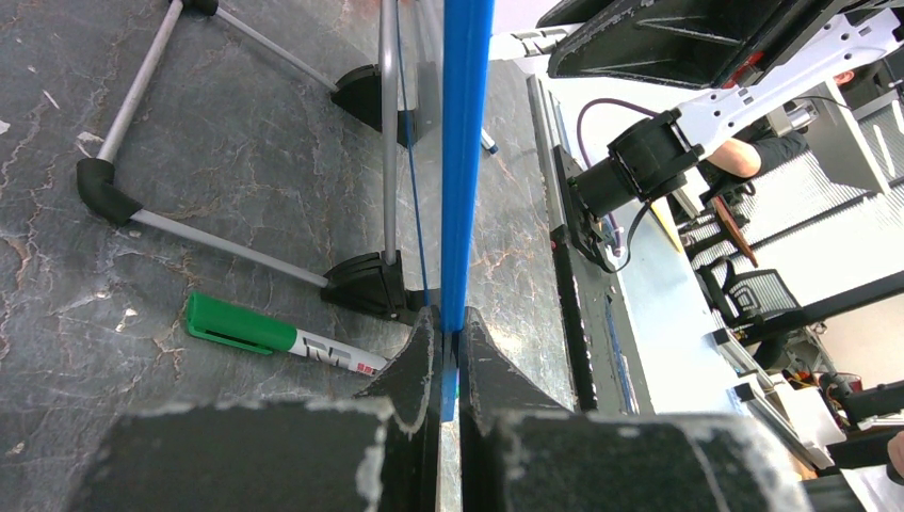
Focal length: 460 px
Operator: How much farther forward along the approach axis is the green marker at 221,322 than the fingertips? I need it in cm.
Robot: 1cm.
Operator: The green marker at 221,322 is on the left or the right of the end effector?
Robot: Left.
